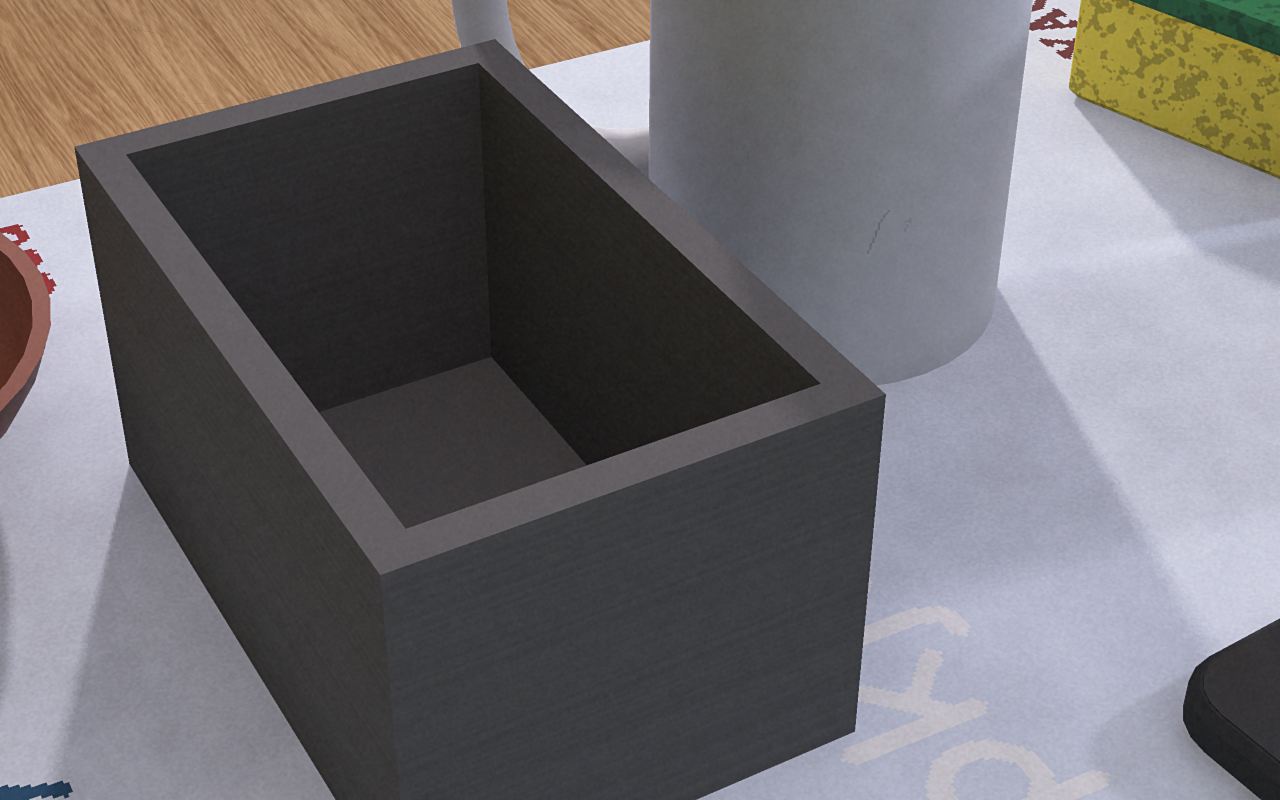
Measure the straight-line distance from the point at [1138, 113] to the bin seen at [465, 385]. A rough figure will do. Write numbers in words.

Seventeen centimetres

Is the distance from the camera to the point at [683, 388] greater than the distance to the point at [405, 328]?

No

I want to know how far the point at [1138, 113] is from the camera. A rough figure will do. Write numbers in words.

Forty-six centimetres

